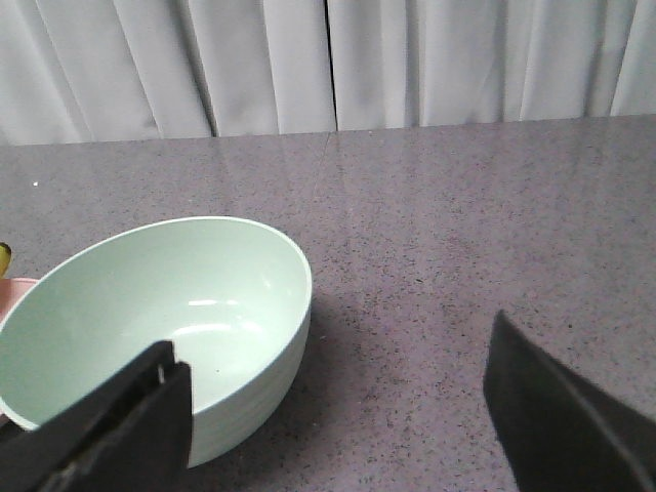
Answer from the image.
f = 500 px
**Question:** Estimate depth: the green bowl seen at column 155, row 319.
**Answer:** About 41.2 cm from the camera.

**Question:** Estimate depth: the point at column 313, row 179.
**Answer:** About 65.5 cm from the camera.

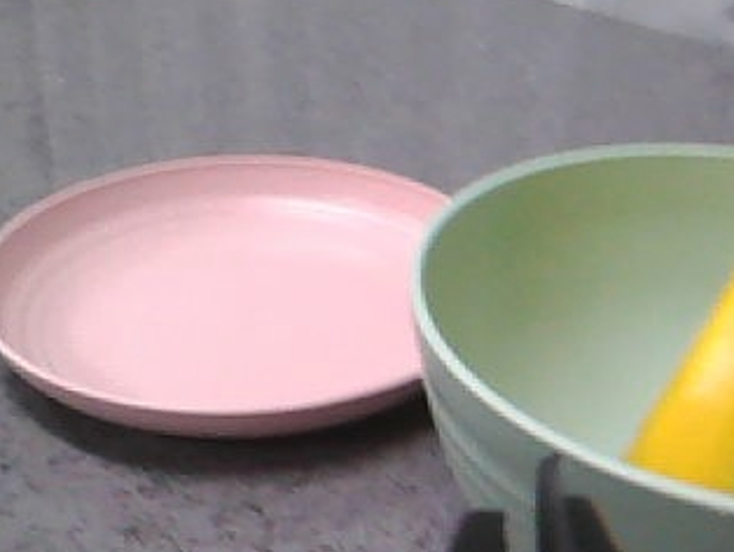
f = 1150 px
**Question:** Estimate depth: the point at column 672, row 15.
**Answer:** About 82.5 cm from the camera.

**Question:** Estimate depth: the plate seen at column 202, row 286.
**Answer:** About 49.0 cm from the camera.

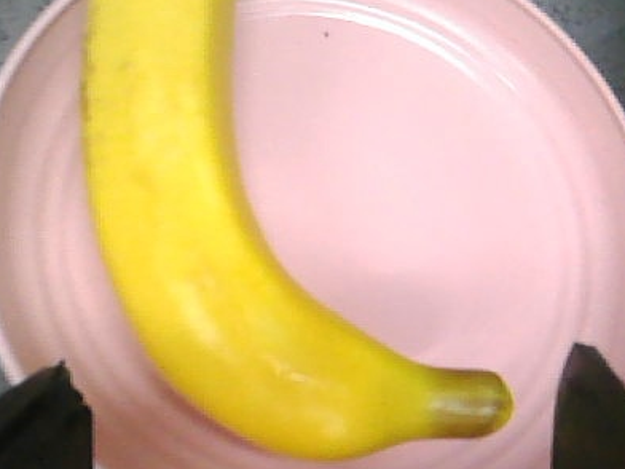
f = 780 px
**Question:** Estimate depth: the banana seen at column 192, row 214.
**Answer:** About 18.4 cm from the camera.

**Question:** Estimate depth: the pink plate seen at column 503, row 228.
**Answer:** About 24.6 cm from the camera.

